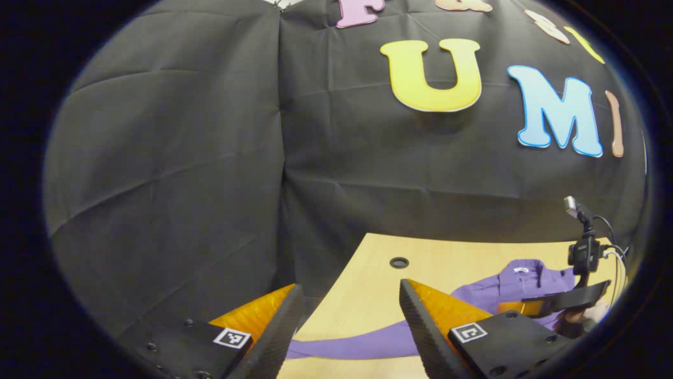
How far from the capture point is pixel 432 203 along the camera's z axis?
2.216 ft

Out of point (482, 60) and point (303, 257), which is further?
point (303, 257)

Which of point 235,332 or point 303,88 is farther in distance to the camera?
point 303,88

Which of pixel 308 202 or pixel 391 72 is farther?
pixel 308 202

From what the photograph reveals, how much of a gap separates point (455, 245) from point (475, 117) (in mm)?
513

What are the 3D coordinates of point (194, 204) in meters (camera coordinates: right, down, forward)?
(-0.527, 0.060, 0.624)

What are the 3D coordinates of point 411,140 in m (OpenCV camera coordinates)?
(0.261, -0.196, 0.664)

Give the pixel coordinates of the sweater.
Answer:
[513, 281]

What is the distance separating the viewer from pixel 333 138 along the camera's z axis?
0.812 meters

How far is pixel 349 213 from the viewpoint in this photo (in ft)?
2.868

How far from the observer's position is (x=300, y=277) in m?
1.225

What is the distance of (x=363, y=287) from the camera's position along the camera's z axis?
1.662ft

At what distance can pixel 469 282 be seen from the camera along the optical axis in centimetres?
42.4

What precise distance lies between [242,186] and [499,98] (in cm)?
106.8

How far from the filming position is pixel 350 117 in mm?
754

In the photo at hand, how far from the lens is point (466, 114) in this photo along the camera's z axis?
54.4 cm

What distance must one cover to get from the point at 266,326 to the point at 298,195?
926 mm

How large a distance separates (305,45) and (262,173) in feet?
2.410
